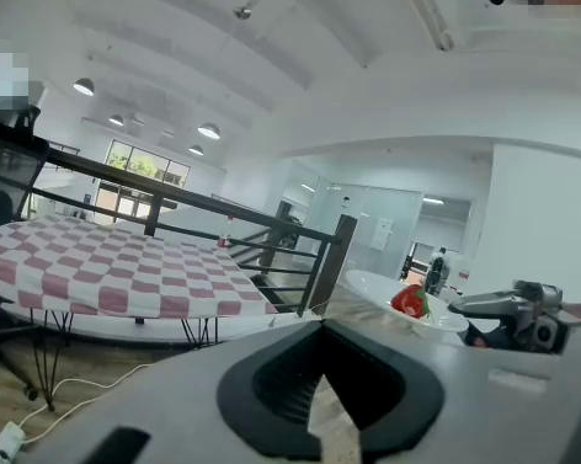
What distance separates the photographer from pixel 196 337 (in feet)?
4.063

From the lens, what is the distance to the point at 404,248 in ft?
10.963

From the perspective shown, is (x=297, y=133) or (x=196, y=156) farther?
(x=196, y=156)

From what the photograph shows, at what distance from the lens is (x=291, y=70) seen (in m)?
3.159

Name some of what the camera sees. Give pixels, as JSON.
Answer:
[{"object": "plate", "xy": [376, 286]}]

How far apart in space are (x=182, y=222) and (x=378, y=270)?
12.239ft

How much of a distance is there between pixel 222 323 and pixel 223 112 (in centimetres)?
584.6

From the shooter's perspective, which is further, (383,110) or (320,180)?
(320,180)

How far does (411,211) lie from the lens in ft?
11.088

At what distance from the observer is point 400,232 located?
11.410 ft

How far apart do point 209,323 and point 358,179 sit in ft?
14.914

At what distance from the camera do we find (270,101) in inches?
173.79

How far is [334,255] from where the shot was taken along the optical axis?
211.2cm

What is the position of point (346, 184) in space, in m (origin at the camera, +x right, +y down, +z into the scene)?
(1.518, -1.333, 4.878)

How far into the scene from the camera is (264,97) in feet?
14.079

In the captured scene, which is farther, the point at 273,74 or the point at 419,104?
the point at 273,74

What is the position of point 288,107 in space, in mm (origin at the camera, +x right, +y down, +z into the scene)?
(-107, -2894, 3906)

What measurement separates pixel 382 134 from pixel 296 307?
2.197m
